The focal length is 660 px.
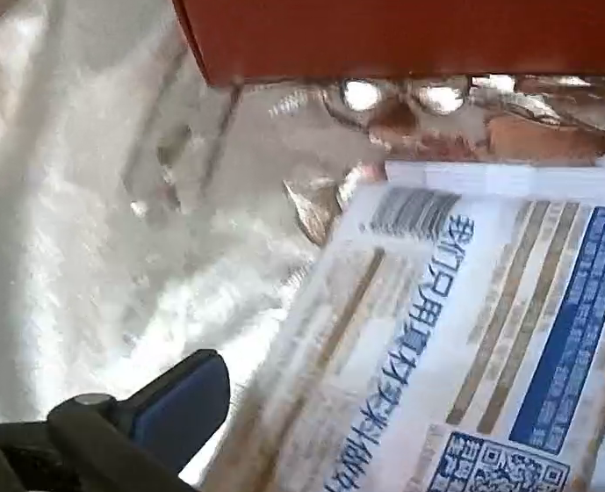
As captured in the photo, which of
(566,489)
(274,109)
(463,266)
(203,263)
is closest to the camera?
(566,489)

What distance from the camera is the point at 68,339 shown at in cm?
20.5

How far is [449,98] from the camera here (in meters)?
0.23

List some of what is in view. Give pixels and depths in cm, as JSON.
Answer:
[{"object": "white snack packet", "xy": [471, 344], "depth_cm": 14.2}]

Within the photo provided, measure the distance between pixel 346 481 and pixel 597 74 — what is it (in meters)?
0.17

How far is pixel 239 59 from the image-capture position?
0.763 ft

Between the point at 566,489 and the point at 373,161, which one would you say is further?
the point at 373,161

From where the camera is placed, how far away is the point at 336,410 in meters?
0.15

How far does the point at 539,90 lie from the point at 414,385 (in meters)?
0.13

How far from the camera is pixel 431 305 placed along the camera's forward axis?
153 mm

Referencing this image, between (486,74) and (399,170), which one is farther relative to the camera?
(486,74)

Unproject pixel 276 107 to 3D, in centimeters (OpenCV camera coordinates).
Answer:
(-1.0, -5.0, 23.7)

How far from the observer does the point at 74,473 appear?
0.281ft

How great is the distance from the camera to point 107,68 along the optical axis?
0.844 ft

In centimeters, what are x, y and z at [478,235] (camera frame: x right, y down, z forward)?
(4.3, -0.3, 15.7)

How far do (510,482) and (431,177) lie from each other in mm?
91

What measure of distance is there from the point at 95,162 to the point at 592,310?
18.2cm

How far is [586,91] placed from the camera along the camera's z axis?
0.711 feet
